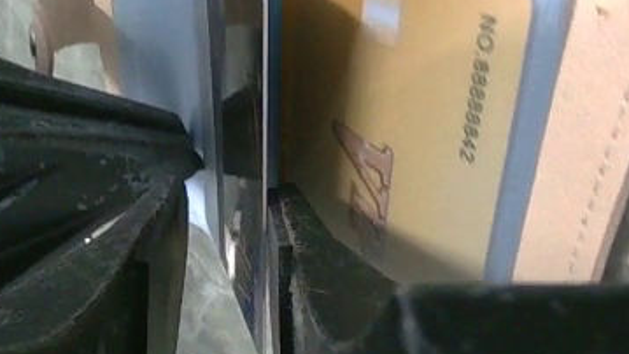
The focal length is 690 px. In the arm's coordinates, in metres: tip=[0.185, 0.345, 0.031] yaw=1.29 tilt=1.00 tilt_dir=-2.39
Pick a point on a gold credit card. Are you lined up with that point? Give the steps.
Gold credit card: pixel (402, 49)
Spot straight below the gripper: (281, 168)
Gap right in the picture: about 0.031 m
Gap up in the picture: about 0.037 m
Picture right, in the arm's axes = (cos(yaw), sin(yaw)) = (cos(1.29), sin(1.29)) = (0.277, 0.961)
Picture up, in the arm's axes = (-sin(yaw), cos(yaw)) = (-0.961, 0.277)
Move = gap right * picture right + gap up * picture up = 0.031 * (0.277, 0.961) + 0.037 * (-0.961, 0.277) = (-0.027, 0.040) m
New position = tip + move = (0.185, 0.345) + (-0.027, 0.040) = (0.158, 0.385) m
Length of the move = sqrt((-0.027)^2 + 0.040^2) = 0.048 m
Lined up (within 0.02 m)? 0.048 >= 0.02, so no
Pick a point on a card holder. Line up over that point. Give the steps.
Card holder: pixel (622, 6)
Spot straight below the gripper: (281, 168)
Gap right in the picture: about 0.064 m
Gap up in the picture: about 0.053 m
Picture right, in the arm's axes = (cos(yaw), sin(yaw)) = (cos(1.29), sin(1.29)) = (0.277, 0.961)
Picture up, in the arm's axes = (-sin(yaw), cos(yaw)) = (-0.961, 0.277)
Move = gap right * picture right + gap up * picture up = 0.064 * (0.277, 0.961) + 0.053 * (-0.961, 0.277) = (-0.033, 0.076) m
New position = tip + move = (0.185, 0.345) + (-0.033, 0.076) = (0.152, 0.421) m
Length of the move = sqrt((-0.033)^2 + 0.076^2) = 0.083 m
Lined up before moving (within 0.02 m)? 0.083 >= 0.02, so no
